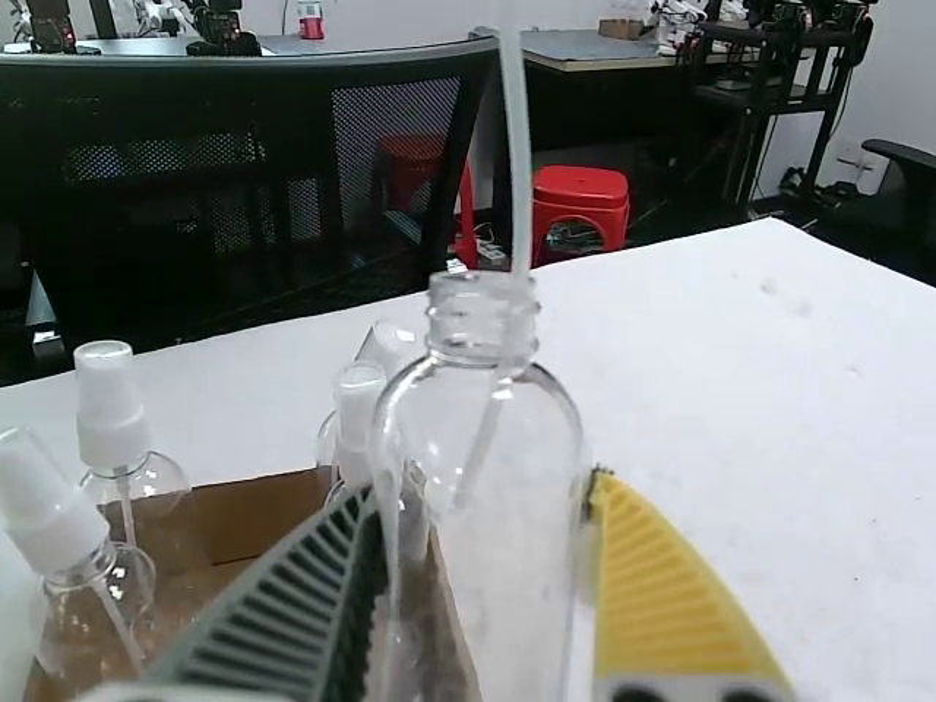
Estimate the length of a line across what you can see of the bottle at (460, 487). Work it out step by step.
Real size ≈ 4.0 cm
Endpoints: (376, 487), (584, 487)
Size in pixels = 584 − 376 = 208 px
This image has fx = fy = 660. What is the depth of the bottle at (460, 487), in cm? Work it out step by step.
Distance = focal length × real size / size in pixels = 660 × 4.0 / 208 = 12.7 cm
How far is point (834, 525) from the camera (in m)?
0.372
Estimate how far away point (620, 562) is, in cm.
10.3
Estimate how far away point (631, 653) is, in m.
0.088
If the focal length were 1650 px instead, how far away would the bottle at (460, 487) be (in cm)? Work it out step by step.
Distance = focal length × real size / size in pixels = 1650 × 4.0 / 208 = 31.7 cm
